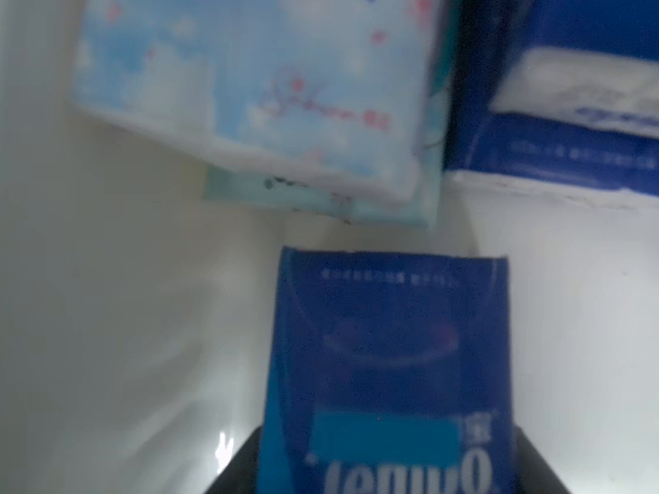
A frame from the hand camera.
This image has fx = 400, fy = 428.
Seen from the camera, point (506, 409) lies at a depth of 7 centimeters.
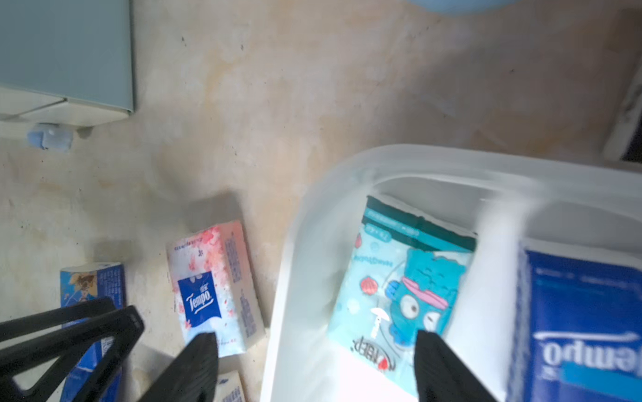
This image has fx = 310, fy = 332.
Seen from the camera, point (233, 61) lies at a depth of 21 centimeters.
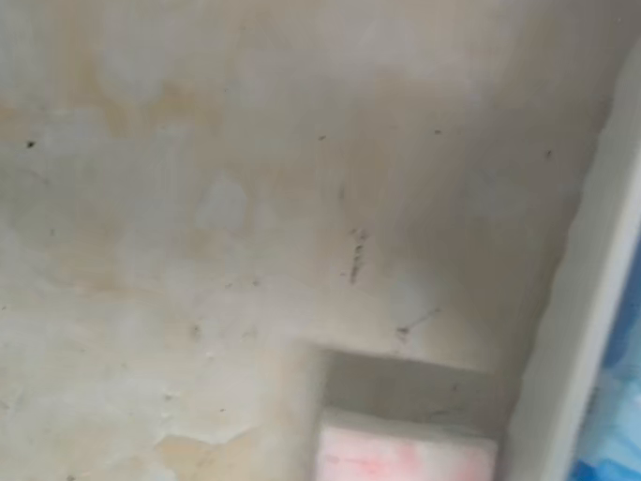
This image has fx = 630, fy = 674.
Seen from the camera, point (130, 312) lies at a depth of 20 centimeters.
